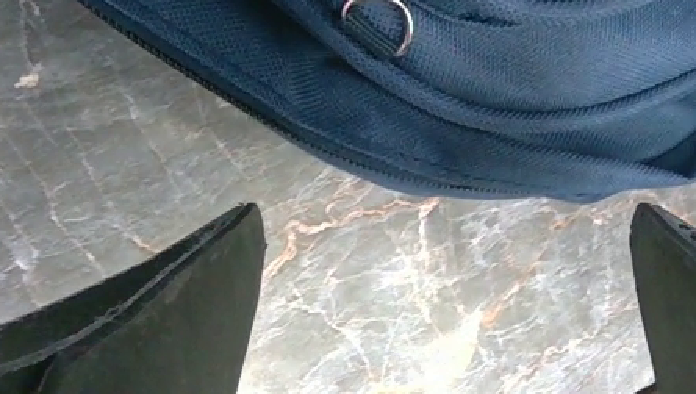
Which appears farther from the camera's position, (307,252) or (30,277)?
(307,252)

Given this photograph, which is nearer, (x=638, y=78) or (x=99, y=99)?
(x=638, y=78)

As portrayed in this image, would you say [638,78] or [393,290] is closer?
[638,78]

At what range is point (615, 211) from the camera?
28.2 cm

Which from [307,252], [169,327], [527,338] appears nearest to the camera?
[169,327]

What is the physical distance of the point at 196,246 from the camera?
12.5 centimetres

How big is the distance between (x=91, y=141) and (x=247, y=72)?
2.53 inches

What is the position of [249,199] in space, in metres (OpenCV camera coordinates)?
(-0.027, 0.000, 0.201)

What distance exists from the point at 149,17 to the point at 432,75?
53 mm

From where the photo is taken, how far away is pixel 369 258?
225mm

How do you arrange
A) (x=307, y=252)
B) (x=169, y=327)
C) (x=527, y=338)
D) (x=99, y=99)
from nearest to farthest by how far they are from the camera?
1. (x=169, y=327)
2. (x=99, y=99)
3. (x=307, y=252)
4. (x=527, y=338)

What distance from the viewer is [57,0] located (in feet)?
0.557

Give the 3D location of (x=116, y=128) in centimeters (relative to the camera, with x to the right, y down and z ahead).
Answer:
(-5.8, -1.8, 18.1)

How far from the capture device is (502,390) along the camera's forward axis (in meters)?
0.264

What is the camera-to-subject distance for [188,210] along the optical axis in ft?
0.635

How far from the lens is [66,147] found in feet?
0.580

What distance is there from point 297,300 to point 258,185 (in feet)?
0.126

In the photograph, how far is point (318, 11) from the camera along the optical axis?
11.3 cm

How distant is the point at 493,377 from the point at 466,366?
0.051 ft

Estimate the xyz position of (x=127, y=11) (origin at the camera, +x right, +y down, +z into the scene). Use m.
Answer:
(-0.040, -0.034, 0.129)

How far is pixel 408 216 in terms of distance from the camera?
229 millimetres

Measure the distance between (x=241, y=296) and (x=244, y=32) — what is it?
52 mm
